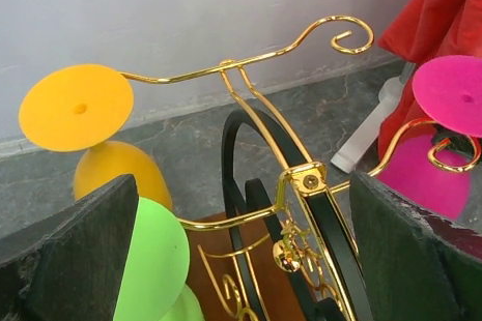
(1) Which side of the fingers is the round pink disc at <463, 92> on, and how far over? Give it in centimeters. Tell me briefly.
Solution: About 15.0 cm to the right.
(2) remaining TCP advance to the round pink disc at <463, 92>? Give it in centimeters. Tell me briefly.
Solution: Approx. 11.2 cm.
